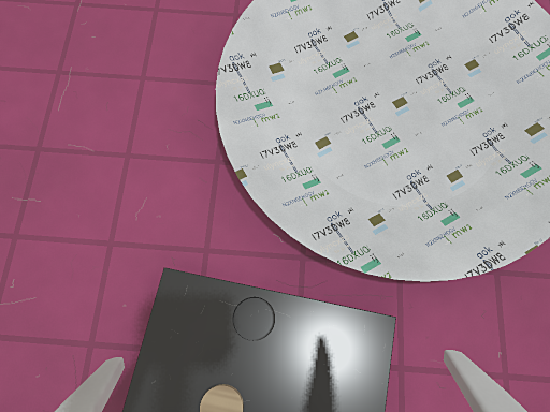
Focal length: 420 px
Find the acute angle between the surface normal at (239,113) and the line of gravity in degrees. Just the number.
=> 23
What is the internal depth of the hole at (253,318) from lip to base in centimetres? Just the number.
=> 0.7
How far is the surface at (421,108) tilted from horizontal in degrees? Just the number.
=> 0
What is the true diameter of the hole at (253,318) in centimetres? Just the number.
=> 2.4
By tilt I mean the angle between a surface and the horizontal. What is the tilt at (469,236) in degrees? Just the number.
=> 22
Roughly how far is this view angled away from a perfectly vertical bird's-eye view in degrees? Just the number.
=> 17
